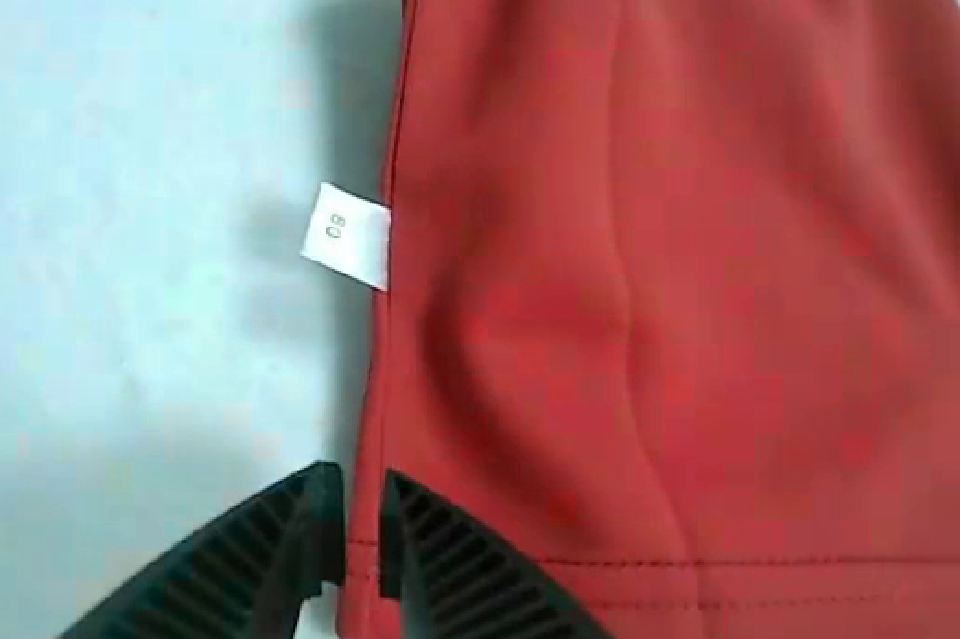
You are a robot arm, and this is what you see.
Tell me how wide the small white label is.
1.5 cm.
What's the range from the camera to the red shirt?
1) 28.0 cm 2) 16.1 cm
2)
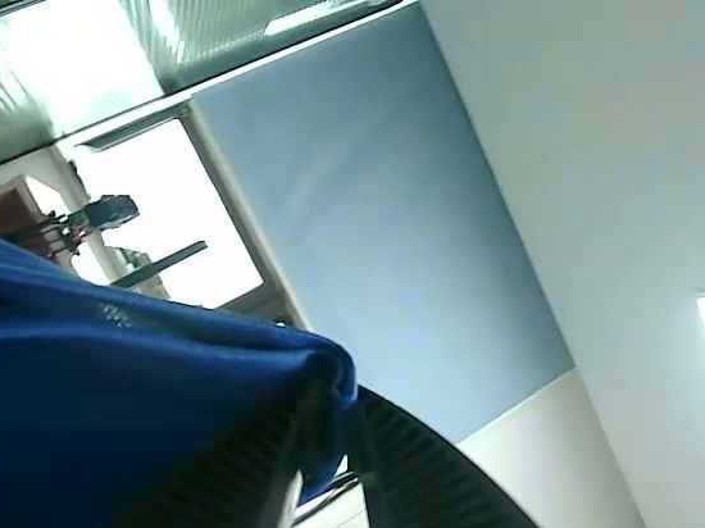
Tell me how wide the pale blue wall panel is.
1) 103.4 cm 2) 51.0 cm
1)
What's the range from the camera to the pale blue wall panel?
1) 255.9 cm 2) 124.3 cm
1)
